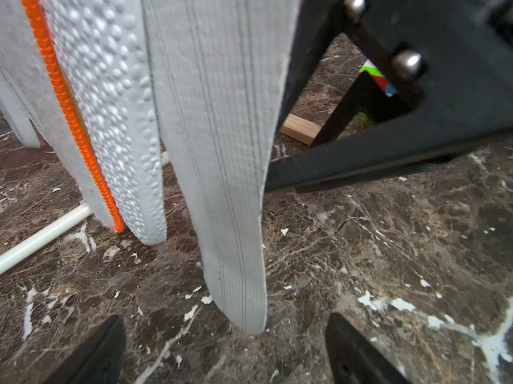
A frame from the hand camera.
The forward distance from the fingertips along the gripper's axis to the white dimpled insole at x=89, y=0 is 0.012 m.
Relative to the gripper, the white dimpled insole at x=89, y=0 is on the left.
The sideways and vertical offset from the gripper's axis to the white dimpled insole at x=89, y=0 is 0.033 m left and 0.098 m up.
